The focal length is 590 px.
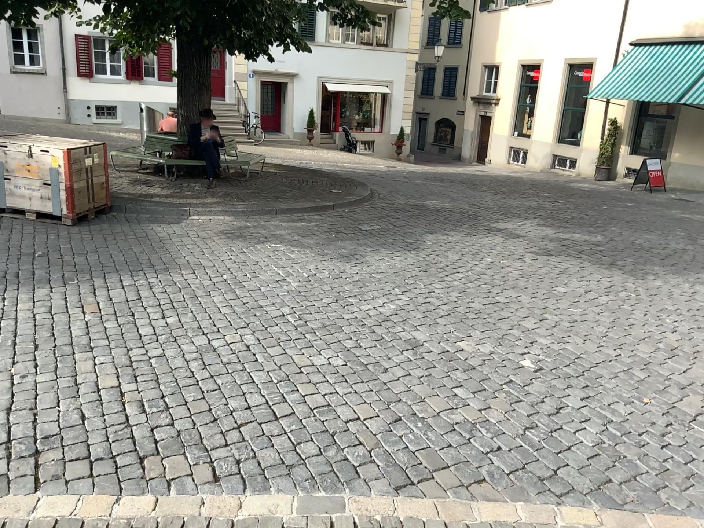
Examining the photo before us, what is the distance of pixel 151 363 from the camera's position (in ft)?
13.8

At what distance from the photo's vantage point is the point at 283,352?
4.53 metres

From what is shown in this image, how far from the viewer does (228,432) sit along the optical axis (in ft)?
11.5

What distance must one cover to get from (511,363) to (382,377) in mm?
1082

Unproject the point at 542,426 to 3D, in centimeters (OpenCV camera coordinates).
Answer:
(126, 104, 378)

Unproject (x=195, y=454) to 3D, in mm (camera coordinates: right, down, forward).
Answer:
(-844, 1060, 3279)

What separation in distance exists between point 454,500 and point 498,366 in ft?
5.41

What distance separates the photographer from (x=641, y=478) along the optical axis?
11.0 ft

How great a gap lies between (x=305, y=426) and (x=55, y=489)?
54.5 inches

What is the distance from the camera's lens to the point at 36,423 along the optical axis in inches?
134

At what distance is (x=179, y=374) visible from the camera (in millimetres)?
4086

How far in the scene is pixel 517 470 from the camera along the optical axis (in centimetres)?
335

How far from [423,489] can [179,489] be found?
1.28 m

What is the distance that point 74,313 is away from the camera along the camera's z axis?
16.1 feet

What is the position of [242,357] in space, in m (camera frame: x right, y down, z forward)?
(-0.78, 0.70, 4.39)

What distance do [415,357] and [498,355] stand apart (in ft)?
2.25

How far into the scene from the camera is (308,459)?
330 cm
